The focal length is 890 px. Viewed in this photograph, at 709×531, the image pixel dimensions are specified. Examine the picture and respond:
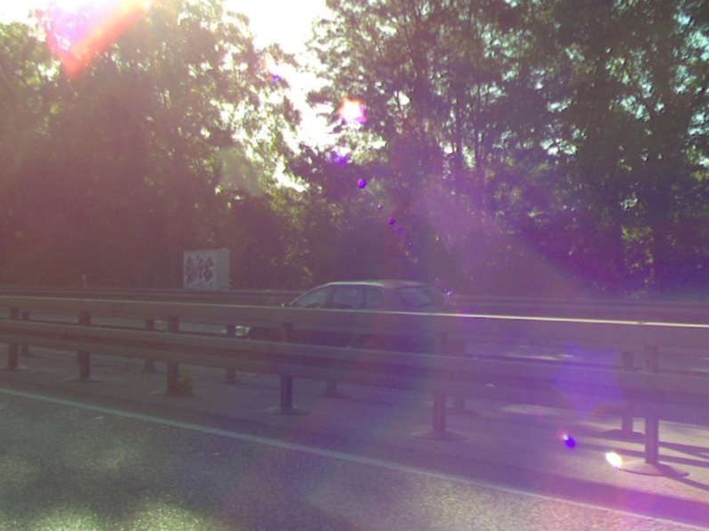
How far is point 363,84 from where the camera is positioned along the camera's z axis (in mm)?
31180

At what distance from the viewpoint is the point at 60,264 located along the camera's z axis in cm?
4271

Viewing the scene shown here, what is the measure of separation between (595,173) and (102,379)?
13.6 metres

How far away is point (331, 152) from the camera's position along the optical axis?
102 ft

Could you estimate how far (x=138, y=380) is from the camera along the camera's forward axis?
12947 millimetres

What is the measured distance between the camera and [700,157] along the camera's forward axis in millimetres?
25998

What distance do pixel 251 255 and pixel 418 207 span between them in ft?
53.2

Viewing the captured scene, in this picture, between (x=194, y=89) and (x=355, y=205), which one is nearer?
(x=355, y=205)

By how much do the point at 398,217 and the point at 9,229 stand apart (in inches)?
1256

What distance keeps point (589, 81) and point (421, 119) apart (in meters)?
10.2

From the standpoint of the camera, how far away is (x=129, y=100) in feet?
121

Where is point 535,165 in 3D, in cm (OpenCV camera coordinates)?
(603, -322, 2906)

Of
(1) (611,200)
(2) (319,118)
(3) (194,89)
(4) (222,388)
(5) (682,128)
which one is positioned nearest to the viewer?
(4) (222,388)

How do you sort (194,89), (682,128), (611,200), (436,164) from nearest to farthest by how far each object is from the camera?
(682,128), (611,200), (436,164), (194,89)

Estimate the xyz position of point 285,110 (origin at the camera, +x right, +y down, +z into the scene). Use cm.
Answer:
(-299, -675, 3974)

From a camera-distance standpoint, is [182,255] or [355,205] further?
[182,255]

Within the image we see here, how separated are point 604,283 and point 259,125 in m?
19.5

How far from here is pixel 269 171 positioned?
128 ft

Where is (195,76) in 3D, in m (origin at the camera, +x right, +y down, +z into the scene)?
(-6.46, -7.60, 37.02)

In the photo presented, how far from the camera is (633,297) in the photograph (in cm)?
2386

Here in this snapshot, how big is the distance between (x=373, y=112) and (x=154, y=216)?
11471 millimetres

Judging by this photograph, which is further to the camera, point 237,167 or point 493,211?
point 237,167

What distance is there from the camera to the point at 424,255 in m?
29.4
